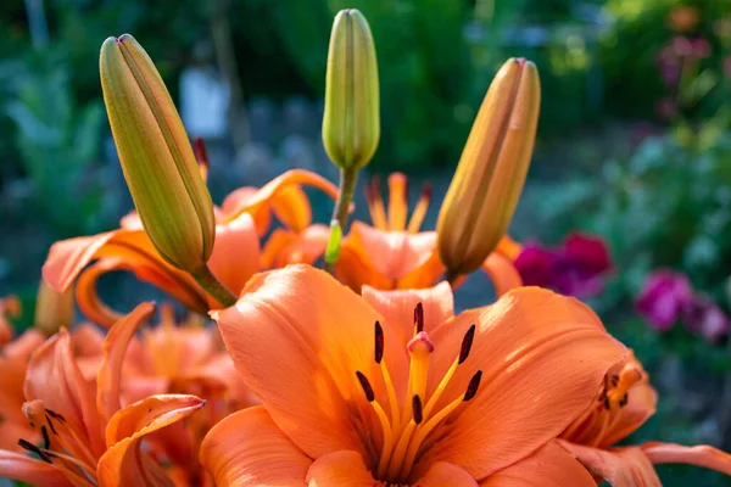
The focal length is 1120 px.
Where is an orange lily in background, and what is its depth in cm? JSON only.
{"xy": [160, 272], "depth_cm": 43.4}
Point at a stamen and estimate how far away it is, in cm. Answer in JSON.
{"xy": [435, 423], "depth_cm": 37.6}
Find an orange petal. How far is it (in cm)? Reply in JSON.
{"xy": [520, 375], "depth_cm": 37.3}
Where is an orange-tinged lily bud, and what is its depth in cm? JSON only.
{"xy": [157, 156], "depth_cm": 37.2}
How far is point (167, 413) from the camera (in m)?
0.354
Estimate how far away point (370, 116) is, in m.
0.442
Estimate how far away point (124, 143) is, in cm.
36.8
